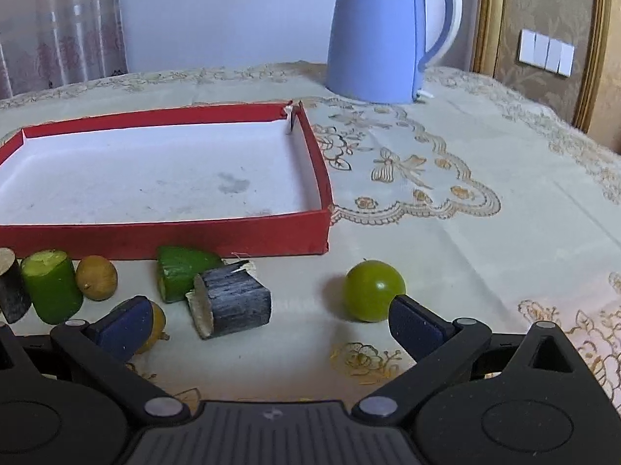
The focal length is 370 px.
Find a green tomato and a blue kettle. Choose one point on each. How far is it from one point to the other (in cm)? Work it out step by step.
Green tomato: at (371, 286), depth ≈ 17.7 cm
Blue kettle: at (376, 61), depth ≈ 47.5 cm
Difference in the image plane ≈ 27.0 cm
Depth difference = 47.5 - 17.7 = 29.8 cm
Total distance = √(difference in the image plane² + depth difference²) = √(27.0² + 29.8²) = 40.2 cm
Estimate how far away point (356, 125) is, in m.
0.41
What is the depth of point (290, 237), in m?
0.22
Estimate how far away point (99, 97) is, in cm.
52.9
